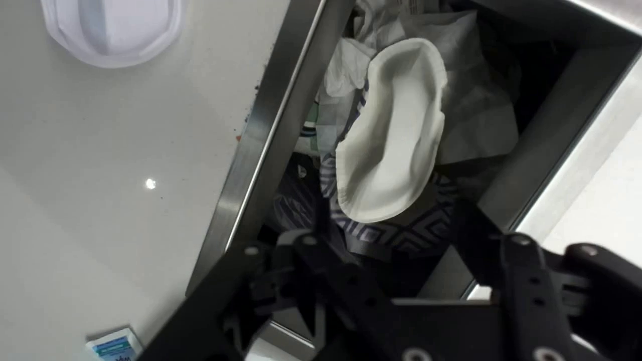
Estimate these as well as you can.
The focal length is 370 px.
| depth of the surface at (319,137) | 0.394 m |
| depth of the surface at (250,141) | 0.230 m |
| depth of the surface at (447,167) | 0.383 m |
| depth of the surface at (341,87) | 0.373 m |
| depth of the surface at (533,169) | 0.223 m |
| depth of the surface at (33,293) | 0.313 m |
